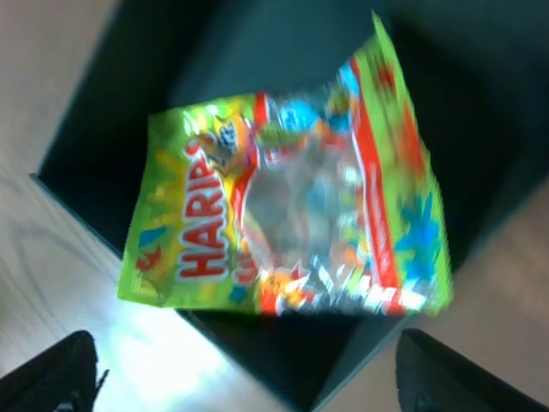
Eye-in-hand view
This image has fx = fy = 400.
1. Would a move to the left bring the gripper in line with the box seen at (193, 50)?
yes
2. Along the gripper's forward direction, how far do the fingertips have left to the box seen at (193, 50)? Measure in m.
0.207 metres
